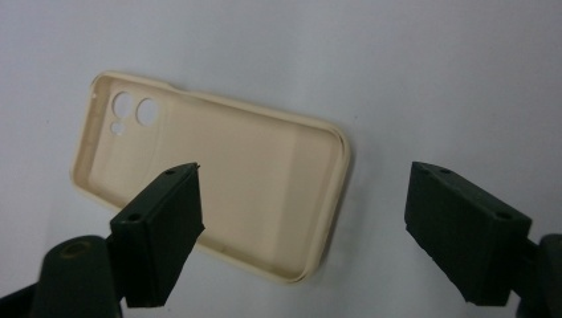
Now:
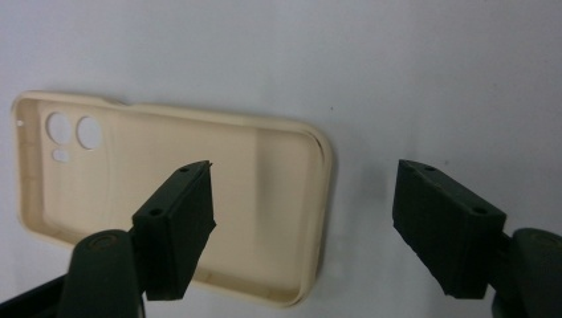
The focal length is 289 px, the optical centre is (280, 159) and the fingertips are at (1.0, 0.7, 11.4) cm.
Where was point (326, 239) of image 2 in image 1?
[335, 229]
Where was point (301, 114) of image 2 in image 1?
[329, 115]
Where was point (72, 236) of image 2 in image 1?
[110, 198]
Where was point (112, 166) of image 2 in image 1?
[159, 142]
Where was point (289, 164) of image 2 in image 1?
[312, 157]
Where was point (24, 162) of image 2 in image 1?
[87, 128]
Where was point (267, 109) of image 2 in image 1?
[301, 107]
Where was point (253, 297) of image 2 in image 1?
[261, 270]
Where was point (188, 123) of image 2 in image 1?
[232, 113]
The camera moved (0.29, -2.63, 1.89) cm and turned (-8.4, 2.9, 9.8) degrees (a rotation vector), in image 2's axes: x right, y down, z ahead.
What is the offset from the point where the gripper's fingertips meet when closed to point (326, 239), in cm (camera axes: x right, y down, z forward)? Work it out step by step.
Match in image 1: (335, 229)
Lens distortion: small
With the camera's turn undone = (335, 229) rotated by (8.4, -2.9, -9.8) degrees = (326, 176)
Parallax in y = 176 - 239 = -63 px
Pixels from centre = 176 - 159 = 17 px
Depth = (focal length · move down - pixels from centre · move ahead) / parallax = (289 · (-2.63) - 17 · 1.89) / (-63) = (-760.07 - 32.13) / (-63) = -792.2 / (-63) = 12.6 cm
Right of the camera = (x - centre x) · depth / focal length = (326 - 280) · 12.6 / 289 = 2.0 cm
Down from the camera = (y - centre y) · depth / focal length = (239 - 159) · 12.6 / 289 = 3.5 cm
From the fingertips = (right, down, depth) - fingertips = (2.0, 3.5, 12.6) - (1.0, 0.7, 11.4) = (1.0, 2.8, 1.2) cm
If I closed now, would that point be between the fingertips? no
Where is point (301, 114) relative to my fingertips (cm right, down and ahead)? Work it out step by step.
Match in image 1: (329, 115)
Lens distortion: small
With the camera's turn undone = (329, 115) rotated by (8.4, -2.9, -9.8) degrees = (303, 64)
Parallax in y = 64 - 114 = -50 px
Pixels from centre = 64 - 159 = -95 px
Depth = (focal length · move down - pixels from centre · move ahead) / parallax = (289 · (-2.63) - (-95) · 1.89) / (-50) = (-760.07 - (-179.55)) / (-50) = -580.52 / (-50) = 11.6 cm
Right of the camera = (x - centre x) · depth / focal length = (301 - 280) · 11.6 / 289 = 0.8 cm
Down from the camera = (y - centre y) · depth / focal length = (114 - 159) · 11.6 / 289 = -1.8 cm
From the fingertips = (right, down, depth) - fingertips = (0.8, -1.8, 11.6) - (1.0, 0.7, 11.4) = (-0.2, -2.5, 0.2) cm
If I closed now, would that point be between the fingertips? no
